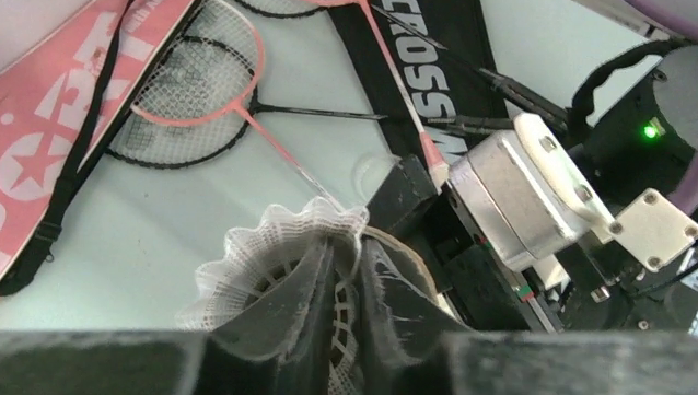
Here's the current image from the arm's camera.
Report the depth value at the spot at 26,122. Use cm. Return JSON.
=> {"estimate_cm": 59.2}
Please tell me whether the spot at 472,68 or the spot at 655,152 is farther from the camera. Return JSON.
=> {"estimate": "spot at 472,68"}
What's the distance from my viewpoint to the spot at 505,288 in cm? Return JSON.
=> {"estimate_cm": 20.3}
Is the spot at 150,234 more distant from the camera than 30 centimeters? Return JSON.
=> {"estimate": true}
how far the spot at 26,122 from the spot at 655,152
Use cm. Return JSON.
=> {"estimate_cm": 67.5}
